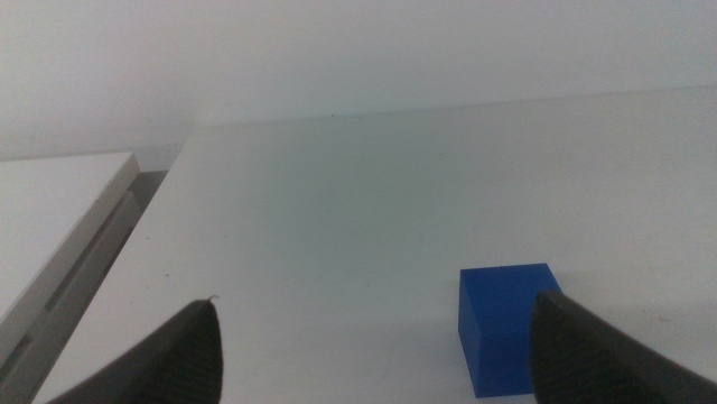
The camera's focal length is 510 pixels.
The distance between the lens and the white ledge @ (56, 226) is 47.3 centimeters.
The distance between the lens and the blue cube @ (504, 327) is 25.7 centimeters.
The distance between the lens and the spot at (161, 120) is 62.8 centimeters.
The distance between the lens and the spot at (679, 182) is 44.4 centimeters.
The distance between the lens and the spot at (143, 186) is 61.6 centimeters.
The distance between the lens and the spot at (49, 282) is 42.7 centimeters.
